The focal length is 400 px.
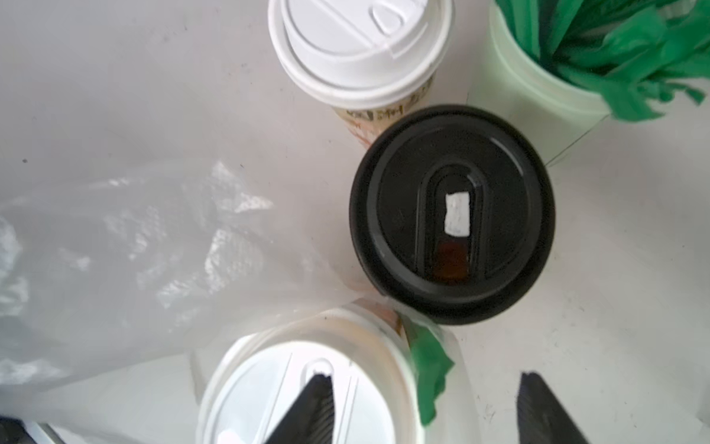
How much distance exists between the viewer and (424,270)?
0.157 metres

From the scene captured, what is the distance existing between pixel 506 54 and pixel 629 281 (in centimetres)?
22.4

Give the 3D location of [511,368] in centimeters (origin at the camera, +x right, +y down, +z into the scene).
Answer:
(12.6, 10.7, 31.5)

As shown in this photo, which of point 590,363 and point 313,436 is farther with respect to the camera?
point 590,363

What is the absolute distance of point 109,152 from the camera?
0.394m

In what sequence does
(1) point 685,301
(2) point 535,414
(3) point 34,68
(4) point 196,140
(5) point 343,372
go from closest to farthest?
(2) point 535,414 → (5) point 343,372 → (1) point 685,301 → (4) point 196,140 → (3) point 34,68

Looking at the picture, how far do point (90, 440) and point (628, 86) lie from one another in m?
0.434

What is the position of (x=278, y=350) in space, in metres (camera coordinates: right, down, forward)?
(-0.026, 0.043, 0.160)

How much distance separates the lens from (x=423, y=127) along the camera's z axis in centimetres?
16.2

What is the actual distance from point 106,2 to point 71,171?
15.7 centimetres

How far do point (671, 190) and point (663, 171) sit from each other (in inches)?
0.67

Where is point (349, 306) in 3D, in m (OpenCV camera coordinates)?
(-0.001, 0.031, 0.170)

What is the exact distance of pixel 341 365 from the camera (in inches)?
6.07

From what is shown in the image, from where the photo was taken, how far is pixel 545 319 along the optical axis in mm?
313

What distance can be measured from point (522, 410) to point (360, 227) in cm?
9.5

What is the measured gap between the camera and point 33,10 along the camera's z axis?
0.424 meters

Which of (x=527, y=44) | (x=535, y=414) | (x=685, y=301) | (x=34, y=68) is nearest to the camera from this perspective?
(x=535, y=414)

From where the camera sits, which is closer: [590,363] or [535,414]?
[535,414]

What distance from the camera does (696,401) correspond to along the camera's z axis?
28.7 cm

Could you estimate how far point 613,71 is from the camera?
162 millimetres

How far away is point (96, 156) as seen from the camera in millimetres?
396

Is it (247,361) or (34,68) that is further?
(34,68)

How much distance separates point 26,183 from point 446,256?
0.404 m
